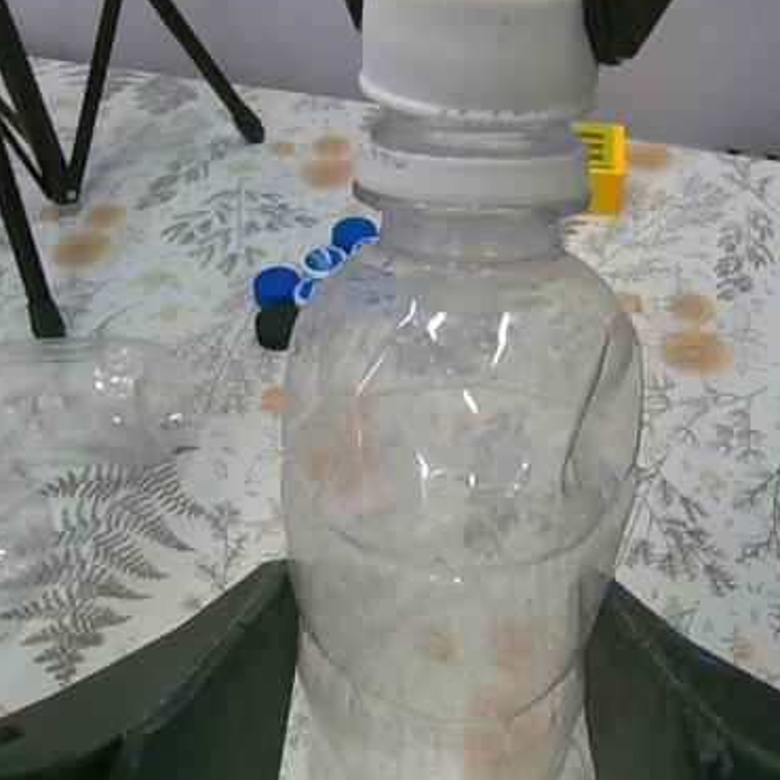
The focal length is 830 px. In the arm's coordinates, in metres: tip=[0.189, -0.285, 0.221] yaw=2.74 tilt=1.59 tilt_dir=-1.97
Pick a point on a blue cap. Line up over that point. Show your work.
Blue cap: at (275, 285)
Spot straight below the gripper: (439, 588)
Offset right in the image ~ -0.109 m
Offset up in the image ~ 0.341 m
Image right, in the arm's axes = (cos(yaw), sin(yaw)) = (cos(2.74), sin(2.74)) = (-0.920, 0.391)
Image up, in the arm's axes = (-sin(yaw), cos(yaw)) = (-0.391, -0.920)
Move = offset right * image right + offset up * image up = -0.109 * (-0.920, 0.391) + 0.341 * (-0.391, -0.920) = (-0.033, -0.356) m
Goal = tip + move = (0.189, -0.285) + (-0.033, -0.356) = (0.156, -0.641) m
Length of the move = sqrt((-0.033)**2 + (-0.356)**2) = 0.358 m
Lined up before the move (within 0.02 m)? 0.358 >= 0.02, so no
